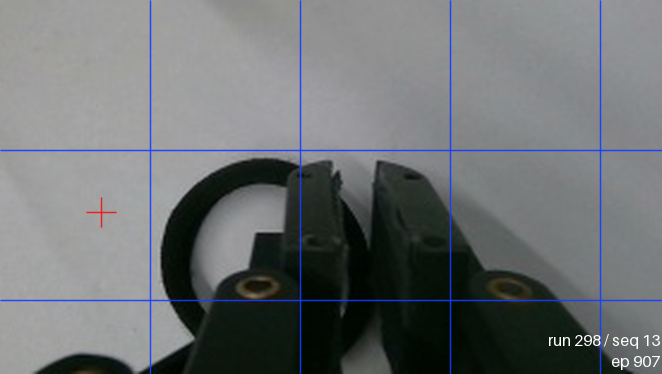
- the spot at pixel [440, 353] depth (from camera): 7.4 centimeters
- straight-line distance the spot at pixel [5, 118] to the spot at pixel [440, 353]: 12.5 centimeters
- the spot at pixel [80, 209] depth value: 12.3 centimeters
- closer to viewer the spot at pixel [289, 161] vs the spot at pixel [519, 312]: the spot at pixel [519, 312]
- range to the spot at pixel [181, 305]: 11.3 centimeters
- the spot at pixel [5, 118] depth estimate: 13.4 centimeters
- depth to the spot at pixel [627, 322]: 10.1 centimeters
